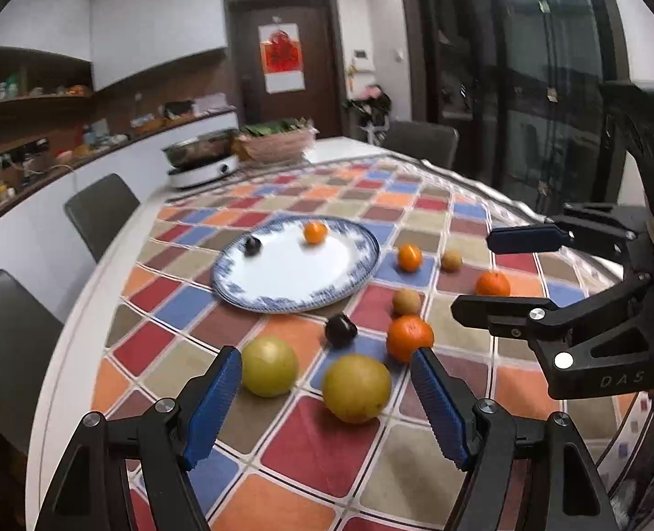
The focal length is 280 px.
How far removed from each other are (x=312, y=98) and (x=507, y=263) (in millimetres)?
2424

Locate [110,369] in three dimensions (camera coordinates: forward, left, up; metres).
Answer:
(0.224, 0.239, -0.112)

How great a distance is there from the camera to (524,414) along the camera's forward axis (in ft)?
0.511

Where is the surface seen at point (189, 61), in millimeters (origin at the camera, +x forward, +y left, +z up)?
(1450, 993, 1505)

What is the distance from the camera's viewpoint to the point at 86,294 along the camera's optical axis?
35.2cm

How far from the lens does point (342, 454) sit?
159mm

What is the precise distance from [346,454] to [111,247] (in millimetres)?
635

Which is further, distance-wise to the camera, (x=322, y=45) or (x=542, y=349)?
(x=322, y=45)

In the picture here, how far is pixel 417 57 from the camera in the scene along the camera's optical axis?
4.983 ft

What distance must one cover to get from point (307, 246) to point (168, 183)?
83.9 cm

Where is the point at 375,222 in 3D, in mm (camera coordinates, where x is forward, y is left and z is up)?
(442, -78, 70)

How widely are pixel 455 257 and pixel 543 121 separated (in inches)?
51.78

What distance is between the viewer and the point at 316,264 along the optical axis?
35.0 cm

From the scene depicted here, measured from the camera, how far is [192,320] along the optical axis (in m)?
0.286

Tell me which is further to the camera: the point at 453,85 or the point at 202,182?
the point at 453,85

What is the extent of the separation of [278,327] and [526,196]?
60.46 inches

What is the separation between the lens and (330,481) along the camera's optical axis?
143 mm

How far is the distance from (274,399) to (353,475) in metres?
0.088

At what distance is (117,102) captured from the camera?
1.440 metres

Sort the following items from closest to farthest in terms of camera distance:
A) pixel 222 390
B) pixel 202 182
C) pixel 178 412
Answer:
1. pixel 178 412
2. pixel 222 390
3. pixel 202 182

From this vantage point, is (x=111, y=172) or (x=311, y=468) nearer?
(x=311, y=468)

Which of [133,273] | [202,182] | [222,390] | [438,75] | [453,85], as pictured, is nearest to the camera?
[222,390]

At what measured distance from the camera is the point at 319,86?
2148 millimetres
